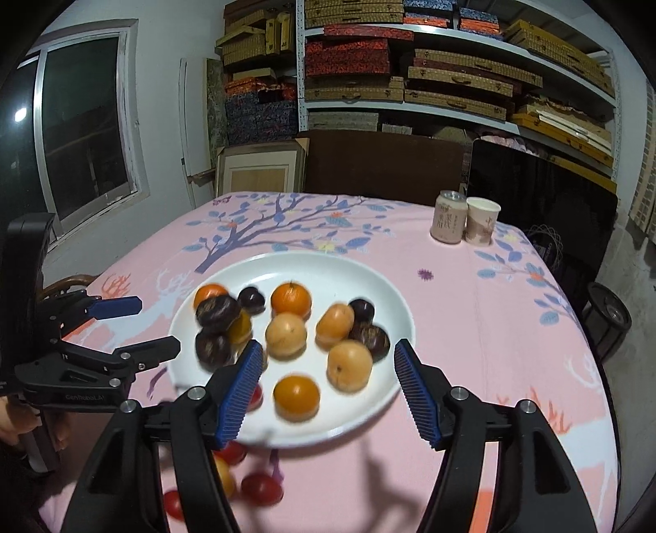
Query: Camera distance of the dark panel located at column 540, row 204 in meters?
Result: 0.881 m
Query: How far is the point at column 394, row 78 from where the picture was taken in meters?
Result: 0.922 m
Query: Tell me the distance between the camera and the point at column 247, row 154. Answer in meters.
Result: 1.354 m
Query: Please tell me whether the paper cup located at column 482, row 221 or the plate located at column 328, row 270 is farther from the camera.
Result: the paper cup
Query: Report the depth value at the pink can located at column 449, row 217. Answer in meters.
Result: 0.417 m
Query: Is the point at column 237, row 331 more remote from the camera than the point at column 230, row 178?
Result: no
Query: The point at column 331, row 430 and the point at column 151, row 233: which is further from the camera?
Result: the point at column 151, row 233
